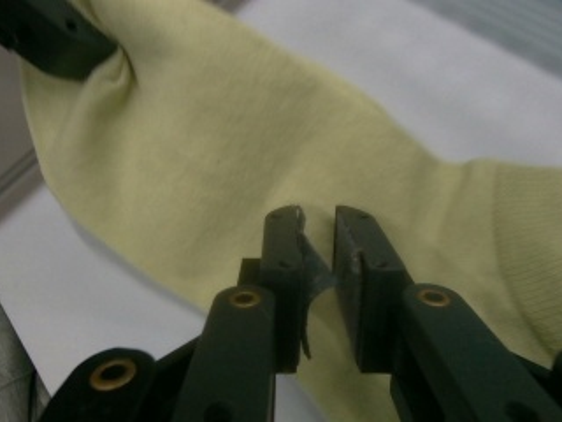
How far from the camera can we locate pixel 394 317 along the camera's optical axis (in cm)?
7.3

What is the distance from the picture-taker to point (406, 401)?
68 millimetres

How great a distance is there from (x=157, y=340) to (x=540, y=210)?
0.359ft

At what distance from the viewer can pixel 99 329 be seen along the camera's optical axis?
0.12 meters

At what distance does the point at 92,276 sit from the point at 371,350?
0.329 ft

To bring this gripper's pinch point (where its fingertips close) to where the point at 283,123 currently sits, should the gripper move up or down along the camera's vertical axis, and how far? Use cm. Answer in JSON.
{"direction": "up", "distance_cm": 3.1}

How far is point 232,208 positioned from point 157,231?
26 millimetres

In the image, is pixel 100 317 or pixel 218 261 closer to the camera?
pixel 218 261

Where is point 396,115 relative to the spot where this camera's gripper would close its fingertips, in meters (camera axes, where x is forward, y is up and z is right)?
(0.022, 0.042, 0.032)

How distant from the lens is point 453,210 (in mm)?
96

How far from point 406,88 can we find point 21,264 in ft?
0.50

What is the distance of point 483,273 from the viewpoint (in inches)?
3.53

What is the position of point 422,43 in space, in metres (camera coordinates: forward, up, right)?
(0.144, 0.063, 0.053)

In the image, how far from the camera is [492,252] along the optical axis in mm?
91

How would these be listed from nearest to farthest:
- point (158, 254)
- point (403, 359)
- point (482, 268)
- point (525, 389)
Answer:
point (525, 389), point (403, 359), point (482, 268), point (158, 254)

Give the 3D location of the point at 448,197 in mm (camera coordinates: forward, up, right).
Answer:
(98, 3, 43)

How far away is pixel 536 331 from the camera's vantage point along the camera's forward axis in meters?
0.09

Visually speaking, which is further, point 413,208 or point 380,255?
point 413,208

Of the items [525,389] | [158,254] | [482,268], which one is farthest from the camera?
[158,254]

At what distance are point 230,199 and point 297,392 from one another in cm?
5.1

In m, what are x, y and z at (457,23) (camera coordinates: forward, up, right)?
(0.144, 0.071, 0.067)

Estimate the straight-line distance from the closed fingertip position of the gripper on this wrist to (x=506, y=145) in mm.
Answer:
72

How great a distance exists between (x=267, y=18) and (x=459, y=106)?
0.09 meters

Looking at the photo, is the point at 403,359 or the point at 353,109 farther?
the point at 353,109

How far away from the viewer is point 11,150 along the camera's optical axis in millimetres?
158

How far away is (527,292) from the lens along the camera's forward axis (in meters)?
0.09

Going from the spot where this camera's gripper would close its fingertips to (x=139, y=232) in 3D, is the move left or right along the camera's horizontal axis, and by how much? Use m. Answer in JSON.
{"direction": "left", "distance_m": 0.055}
